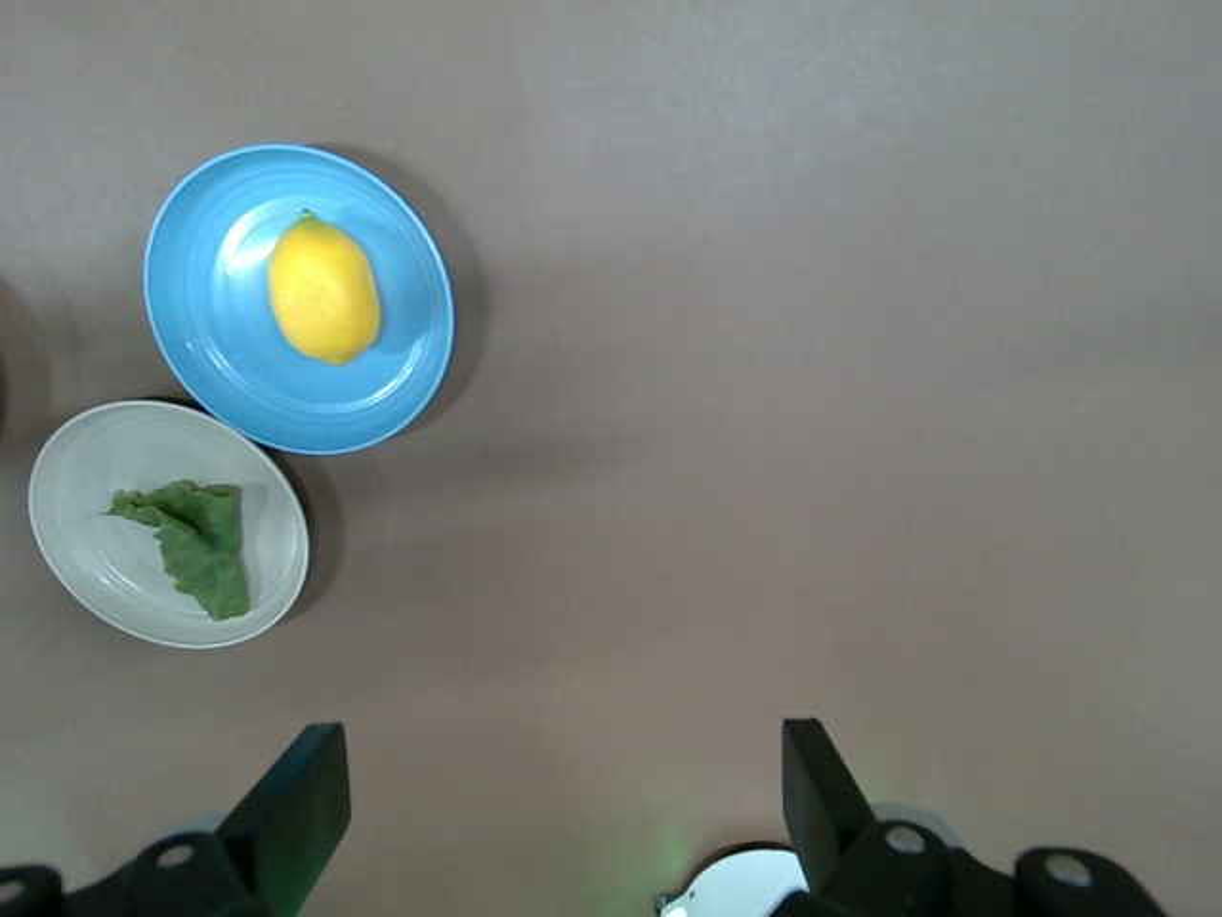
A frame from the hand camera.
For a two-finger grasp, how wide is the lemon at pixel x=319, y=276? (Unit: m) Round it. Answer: Somewhere near 0.06m.
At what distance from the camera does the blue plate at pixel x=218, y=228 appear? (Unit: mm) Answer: It's 472mm away.
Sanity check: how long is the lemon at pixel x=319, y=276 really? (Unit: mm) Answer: That's around 92mm.
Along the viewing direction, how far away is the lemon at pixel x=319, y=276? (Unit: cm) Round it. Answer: Maybe 43cm.
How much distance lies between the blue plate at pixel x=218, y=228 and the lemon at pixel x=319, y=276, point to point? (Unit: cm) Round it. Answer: Best guess: 10cm.
